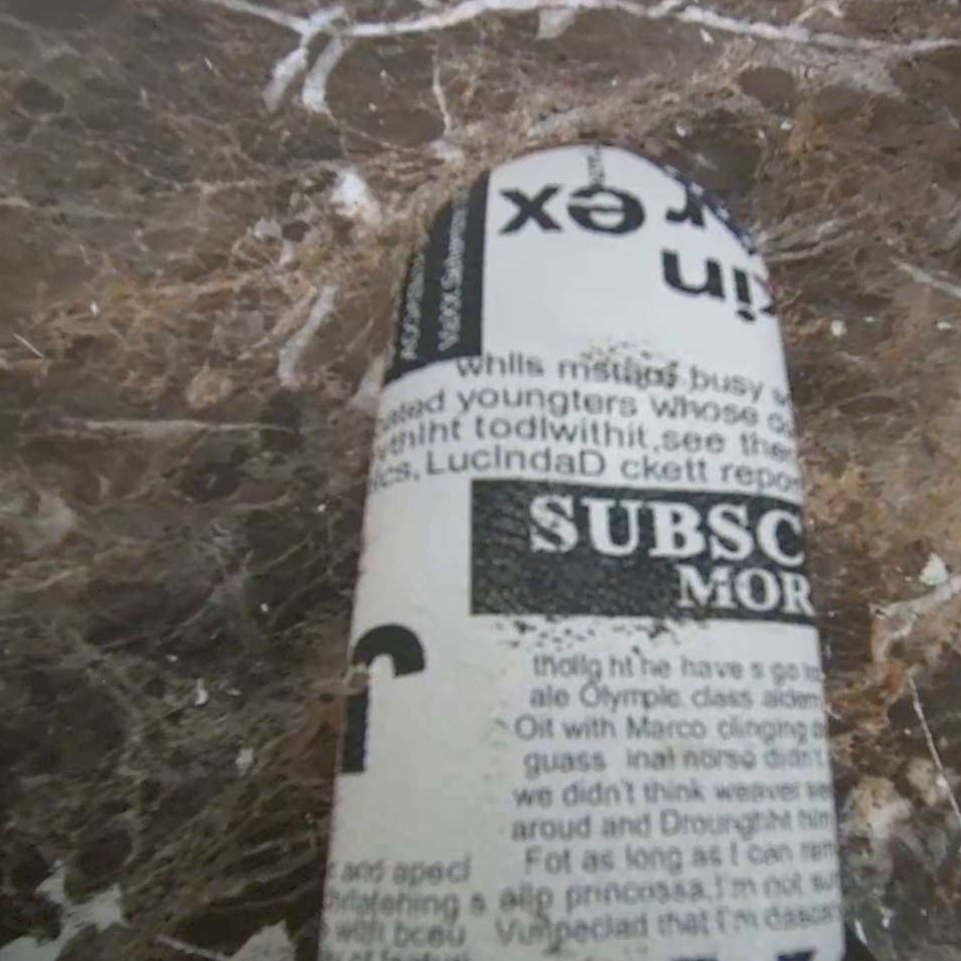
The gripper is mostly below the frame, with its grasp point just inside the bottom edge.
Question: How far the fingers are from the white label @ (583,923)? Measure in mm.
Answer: From the fingertips, the distance to the white label @ (583,923) comes to 34 mm.

